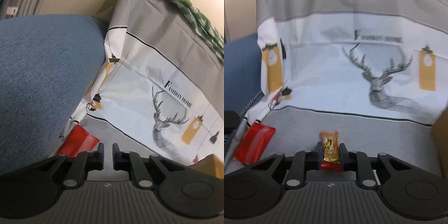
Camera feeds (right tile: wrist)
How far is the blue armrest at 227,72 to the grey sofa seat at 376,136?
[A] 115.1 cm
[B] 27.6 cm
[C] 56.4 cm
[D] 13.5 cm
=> [B] 27.6 cm
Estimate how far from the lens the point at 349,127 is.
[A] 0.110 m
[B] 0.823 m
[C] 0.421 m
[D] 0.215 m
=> [D] 0.215 m
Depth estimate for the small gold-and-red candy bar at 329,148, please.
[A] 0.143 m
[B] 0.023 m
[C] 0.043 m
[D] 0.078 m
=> [A] 0.143 m
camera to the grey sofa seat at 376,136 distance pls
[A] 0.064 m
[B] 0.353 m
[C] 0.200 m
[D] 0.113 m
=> [C] 0.200 m
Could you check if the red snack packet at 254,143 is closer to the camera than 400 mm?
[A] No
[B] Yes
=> [B] Yes
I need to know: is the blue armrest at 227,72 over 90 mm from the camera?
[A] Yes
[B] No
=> [A] Yes
